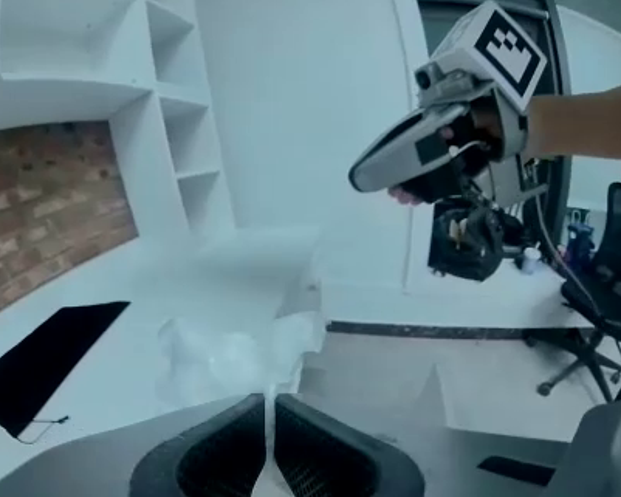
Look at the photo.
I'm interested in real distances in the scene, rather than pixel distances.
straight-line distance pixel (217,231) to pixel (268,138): 0.48 m
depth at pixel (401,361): 1.12 m
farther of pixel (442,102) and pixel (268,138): pixel (268,138)
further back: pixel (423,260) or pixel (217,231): pixel (423,260)
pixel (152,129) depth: 0.54 m
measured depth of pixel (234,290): 0.46 m
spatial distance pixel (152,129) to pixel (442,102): 0.69 m
